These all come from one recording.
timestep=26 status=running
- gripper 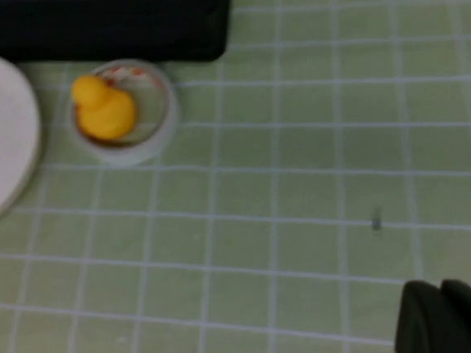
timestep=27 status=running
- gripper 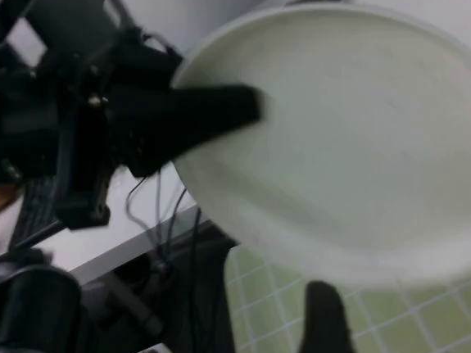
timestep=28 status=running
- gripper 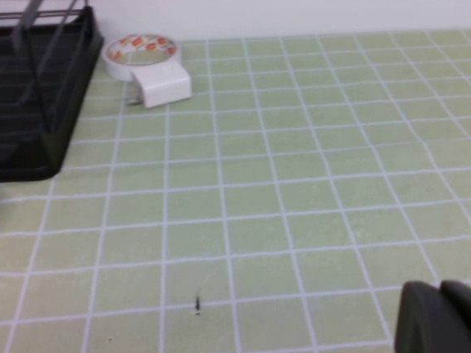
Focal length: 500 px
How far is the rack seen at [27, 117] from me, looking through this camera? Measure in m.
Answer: 0.451 m.
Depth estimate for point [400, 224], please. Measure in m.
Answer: 0.392 m.
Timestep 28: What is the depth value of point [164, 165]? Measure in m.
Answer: 0.453 m.
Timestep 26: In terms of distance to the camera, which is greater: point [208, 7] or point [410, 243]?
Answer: Point [208, 7].
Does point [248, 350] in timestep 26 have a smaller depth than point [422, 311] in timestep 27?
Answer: Yep.
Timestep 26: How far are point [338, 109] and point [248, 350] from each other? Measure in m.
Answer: 0.192 m.
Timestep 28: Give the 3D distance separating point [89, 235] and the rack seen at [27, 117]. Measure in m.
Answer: 0.139 m.
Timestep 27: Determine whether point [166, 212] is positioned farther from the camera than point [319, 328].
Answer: Yep.
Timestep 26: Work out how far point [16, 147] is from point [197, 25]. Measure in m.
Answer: 0.189 m.
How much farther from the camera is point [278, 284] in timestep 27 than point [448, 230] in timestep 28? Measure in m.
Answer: 0.159 m.
